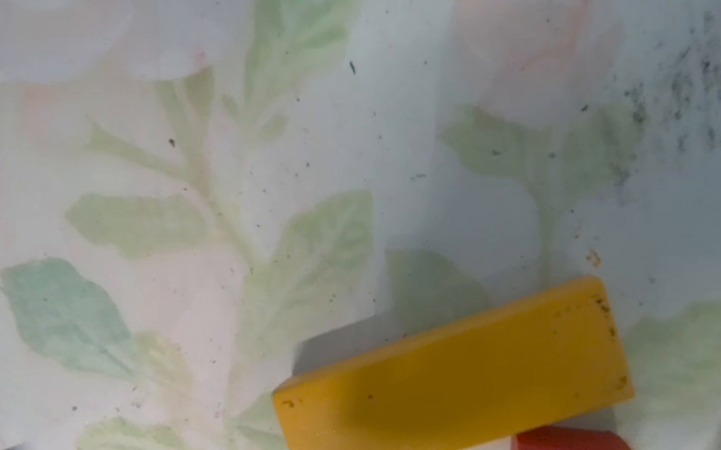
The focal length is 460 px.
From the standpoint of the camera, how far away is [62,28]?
152mm

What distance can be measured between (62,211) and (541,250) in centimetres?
14.6

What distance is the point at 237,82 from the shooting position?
140 mm

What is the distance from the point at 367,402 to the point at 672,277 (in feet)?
0.285

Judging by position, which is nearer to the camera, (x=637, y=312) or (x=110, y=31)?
(x=637, y=312)

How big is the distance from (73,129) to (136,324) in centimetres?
5.8

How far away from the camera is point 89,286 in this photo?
151mm

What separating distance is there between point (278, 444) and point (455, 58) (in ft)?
0.382

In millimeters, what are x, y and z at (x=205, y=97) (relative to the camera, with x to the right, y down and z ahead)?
(-44, -34, 143)

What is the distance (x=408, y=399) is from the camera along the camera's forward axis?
0.115 m

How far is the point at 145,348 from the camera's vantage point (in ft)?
0.481

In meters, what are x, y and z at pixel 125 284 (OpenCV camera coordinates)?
(-0.072, 0.018, 0.148)

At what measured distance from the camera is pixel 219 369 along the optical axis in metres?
0.141

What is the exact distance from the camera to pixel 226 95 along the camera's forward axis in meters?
0.141

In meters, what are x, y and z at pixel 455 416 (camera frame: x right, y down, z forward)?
(0.025, 0.046, 0.113)

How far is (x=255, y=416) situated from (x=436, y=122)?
0.097m

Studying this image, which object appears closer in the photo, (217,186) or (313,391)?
(313,391)

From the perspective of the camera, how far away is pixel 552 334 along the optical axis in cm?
10.8

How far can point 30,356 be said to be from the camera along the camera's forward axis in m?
0.155

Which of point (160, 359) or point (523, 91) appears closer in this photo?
point (523, 91)

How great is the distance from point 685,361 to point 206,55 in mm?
156
